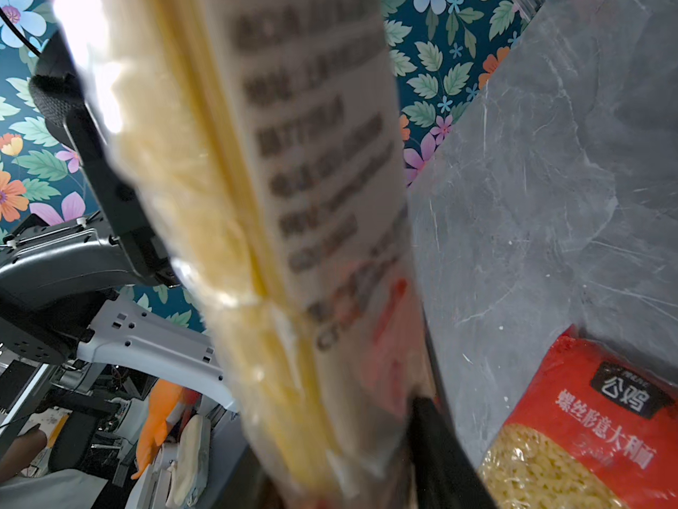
Query: The red short-pasta bag at (612, 461) is the target. How far do I shift sideways and vertically to align?
A) 17.1 cm to the right, then 14.7 cm down B) 17.1 cm to the left, then 14.7 cm up C) 17.1 cm to the left, then 14.7 cm down D) 17.1 cm to the right, then 14.7 cm up
Result: A) 17.1 cm to the right, then 14.7 cm down
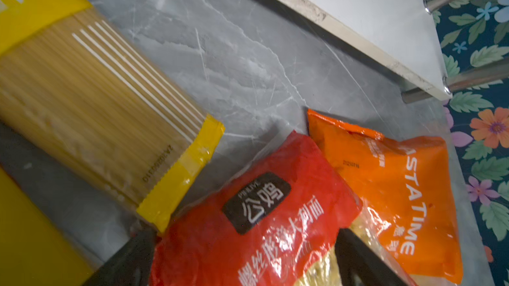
Query: The yellow spaghetti pack at (43, 61) is the target. How far do I shift sideways and vertically to align?
A) 12.1 cm to the left, then 5.8 cm up B) 12.1 cm to the right, then 5.8 cm up C) 12.1 cm to the right, then 5.8 cm down D) 12.1 cm to the left, then 5.8 cm down
Result: A) 12.1 cm to the left, then 5.8 cm up
